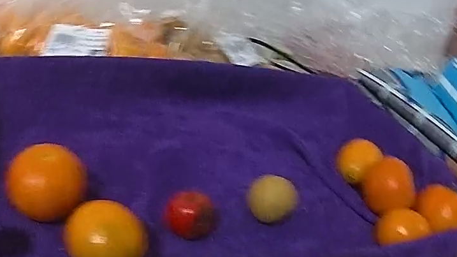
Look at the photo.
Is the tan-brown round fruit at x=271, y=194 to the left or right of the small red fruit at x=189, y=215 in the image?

right

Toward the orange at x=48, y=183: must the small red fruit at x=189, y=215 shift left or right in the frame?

left

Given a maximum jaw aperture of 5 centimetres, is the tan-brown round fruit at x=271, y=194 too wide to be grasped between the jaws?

no

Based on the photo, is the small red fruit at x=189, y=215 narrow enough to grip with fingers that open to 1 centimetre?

no

